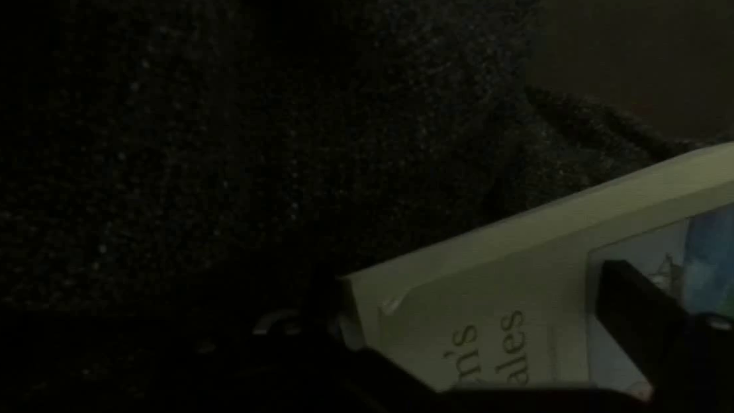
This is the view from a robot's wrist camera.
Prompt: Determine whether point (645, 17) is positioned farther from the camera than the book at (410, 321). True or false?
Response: True

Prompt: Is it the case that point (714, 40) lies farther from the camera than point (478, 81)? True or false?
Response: True

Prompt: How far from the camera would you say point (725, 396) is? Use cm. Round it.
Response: It's 8 cm away.

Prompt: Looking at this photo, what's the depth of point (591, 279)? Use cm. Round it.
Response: Maybe 16 cm.

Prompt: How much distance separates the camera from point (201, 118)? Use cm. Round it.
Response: The camera is 12 cm from point (201, 118).

